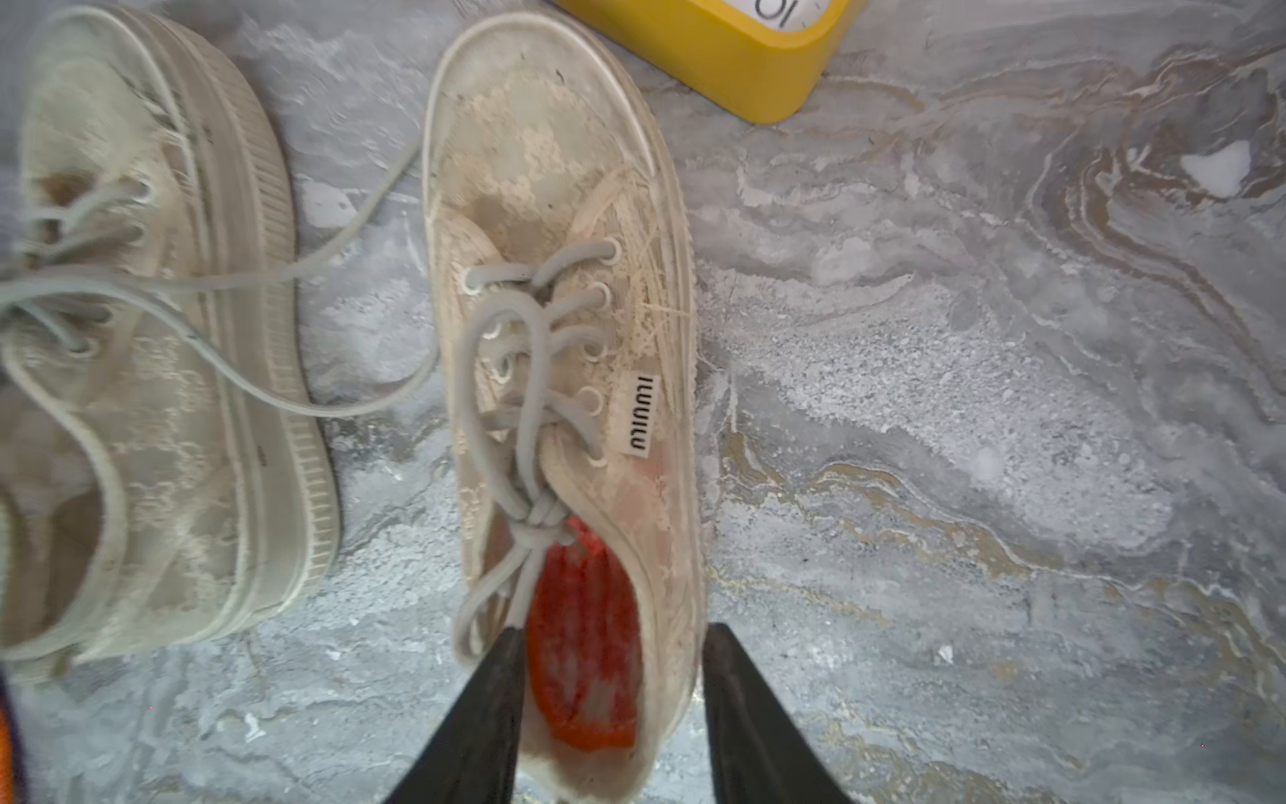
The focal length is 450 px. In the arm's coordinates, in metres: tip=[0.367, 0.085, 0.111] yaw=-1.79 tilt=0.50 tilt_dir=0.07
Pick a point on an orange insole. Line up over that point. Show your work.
Orange insole: pixel (600, 707)
Where the gripper would land: (634, 601)
Offset right in the image ≈ -0.008 m
Offset up in the image ≈ -0.026 m
Image right, in the arm's axes = (cos(yaw), sin(yaw)) = (cos(-1.79), sin(-1.79)) = (-0.217, -0.976)
Image up, in the arm's axes = (-sin(yaw), cos(yaw)) = (0.976, -0.217)
Move = offset right · image right + offset up · image up = -0.008 · (-0.217, -0.976) + (-0.026) · (0.976, -0.217) = (-0.024, 0.013) m
Goal = tip + move = (0.367, 0.085) + (-0.024, 0.013) = (0.343, 0.098) m
Distance to move = √((-0.024)² + 0.013²) = 0.027 m
Lined up before the move (within 0.02 m)? 0.027 ≥ 0.02, so no
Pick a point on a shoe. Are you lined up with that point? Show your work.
Shoe: pixel (556, 222)
Where the gripper would land: (634, 601)
Offset right in the image ≈ -0.030 m
Offset up in the image ≈ 0.107 m
Image right, in the arm's axes = (cos(yaw), sin(yaw)) = (cos(-1.79), sin(-1.79)) = (-0.217, -0.976)
Image up, in the arm's axes = (-sin(yaw), cos(yaw)) = (0.976, -0.217)
Move = offset right · image right + offset up · image up = -0.030 · (-0.217, -0.976) + 0.107 · (0.976, -0.217) = (0.111, 0.006) m
Goal = tip + move = (0.367, 0.085) + (0.111, 0.006) = (0.478, 0.091) m
Distance to move = √(0.111² + 0.006²) = 0.111 m
Lined up (within 0.02 m)? 0.111 ≥ 0.02, so no
